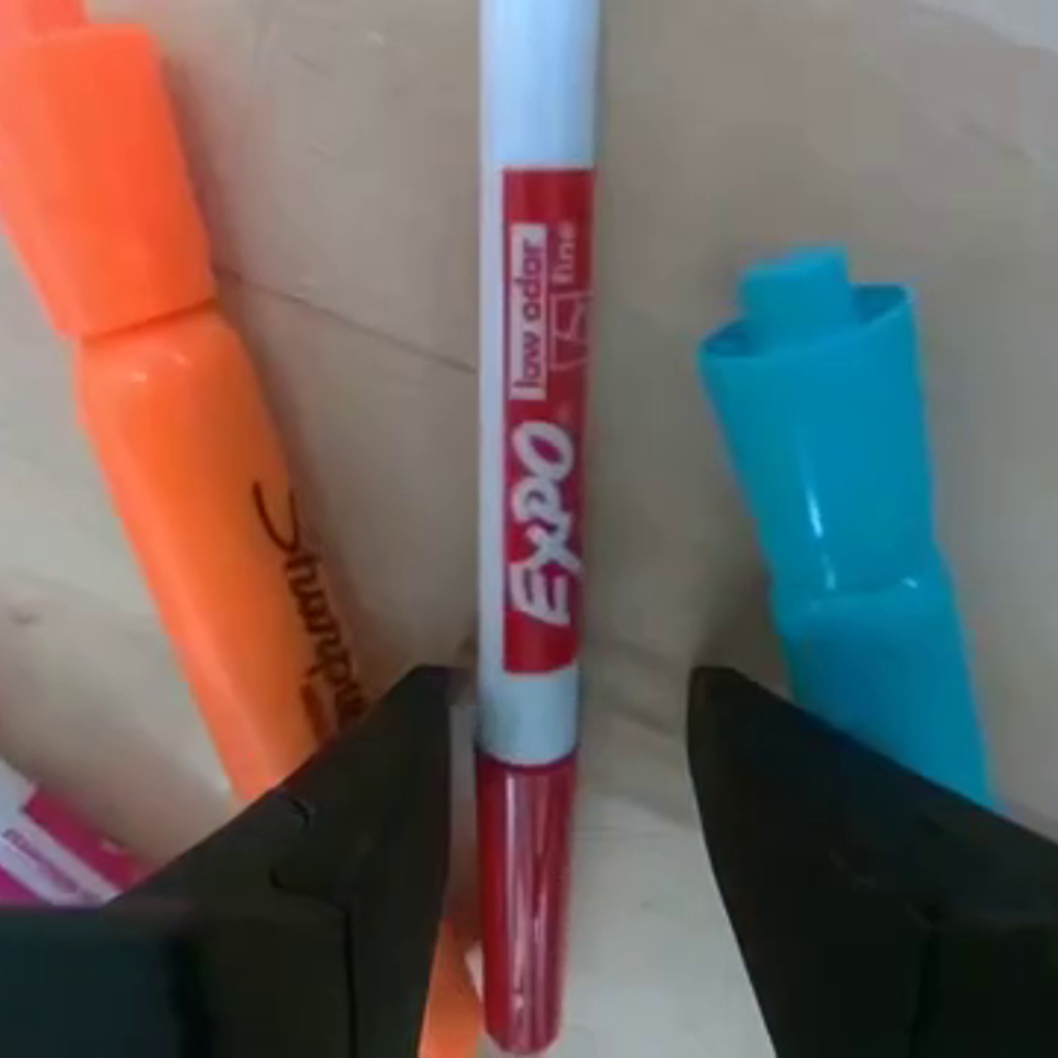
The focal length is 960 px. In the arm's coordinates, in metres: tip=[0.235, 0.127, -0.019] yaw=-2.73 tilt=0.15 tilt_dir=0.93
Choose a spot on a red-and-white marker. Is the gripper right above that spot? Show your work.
Red-and-white marker: at (545, 395)
Going straight down, the gripper lands at: (572, 695)
Gap right in the picture ≈ -0.003 m
Gap up in the picture ≈ 0.037 m
Picture right, in the arm's axes = (cos(yaw), sin(yaw)) = (cos(-2.73), sin(-2.73)) = (-0.916, -0.400)
Picture up, in the arm's axes = (-sin(yaw), cos(yaw)) = (0.400, -0.916)
Move = gap right * picture right + gap up * picture up = -0.003 * (-0.916, -0.400) + 0.037 * (0.400, -0.916) = (0.018, -0.033) m
Goal = tip + move = (0.235, 0.127) + (0.018, -0.033) = (0.253, 0.094) m
Length of the move = sqrt(0.018^2 + (-0.033)^2) = 0.038 m
Lined up (within 0.02 m)? 0.038 >= 0.02, so no
